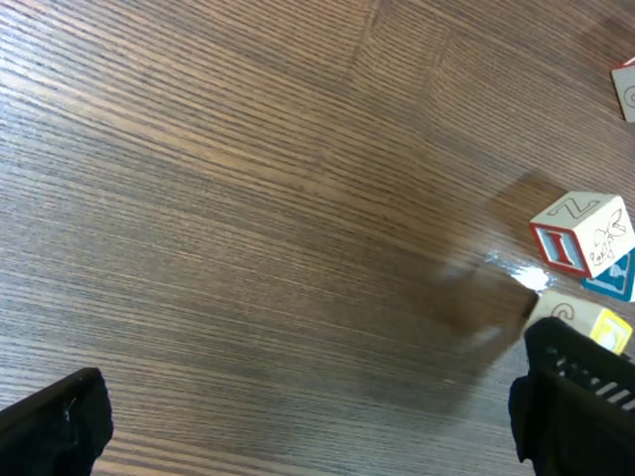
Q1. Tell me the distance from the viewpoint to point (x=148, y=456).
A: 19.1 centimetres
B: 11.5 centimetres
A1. A: 19.1 centimetres

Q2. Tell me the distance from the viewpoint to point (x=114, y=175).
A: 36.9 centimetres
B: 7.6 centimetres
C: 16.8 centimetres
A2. C: 16.8 centimetres

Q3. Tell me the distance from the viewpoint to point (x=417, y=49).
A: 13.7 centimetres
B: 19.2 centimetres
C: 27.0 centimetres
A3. B: 19.2 centimetres

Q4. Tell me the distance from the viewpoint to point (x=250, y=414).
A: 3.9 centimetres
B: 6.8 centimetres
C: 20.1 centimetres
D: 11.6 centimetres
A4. C: 20.1 centimetres

